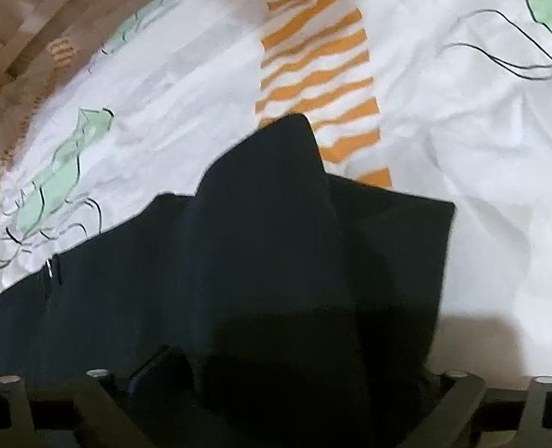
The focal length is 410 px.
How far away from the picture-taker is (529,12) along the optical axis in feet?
0.573

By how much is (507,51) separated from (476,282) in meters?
0.127

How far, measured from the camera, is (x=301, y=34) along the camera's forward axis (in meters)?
0.312

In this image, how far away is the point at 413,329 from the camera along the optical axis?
0.377ft

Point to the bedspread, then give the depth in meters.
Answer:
(550, 172), 0.129 meters

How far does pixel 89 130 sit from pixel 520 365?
1.949ft

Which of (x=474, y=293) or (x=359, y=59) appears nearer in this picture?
(x=474, y=293)

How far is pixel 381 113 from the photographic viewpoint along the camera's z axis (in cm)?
20.5

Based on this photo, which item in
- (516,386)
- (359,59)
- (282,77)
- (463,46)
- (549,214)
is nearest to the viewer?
(516,386)

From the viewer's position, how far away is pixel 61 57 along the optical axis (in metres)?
1.057

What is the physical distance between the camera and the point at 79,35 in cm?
103.7

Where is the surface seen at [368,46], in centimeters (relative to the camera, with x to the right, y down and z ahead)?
(5.9, -11.7, 24.7)

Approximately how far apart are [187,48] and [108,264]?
0.354m

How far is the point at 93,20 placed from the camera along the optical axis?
3.392 ft

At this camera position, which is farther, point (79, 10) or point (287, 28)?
point (79, 10)

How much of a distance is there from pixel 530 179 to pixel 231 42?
1.119 feet

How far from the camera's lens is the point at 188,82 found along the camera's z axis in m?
0.398

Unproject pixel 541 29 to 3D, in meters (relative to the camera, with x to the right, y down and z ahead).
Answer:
(0.136, -0.105, 0.165)
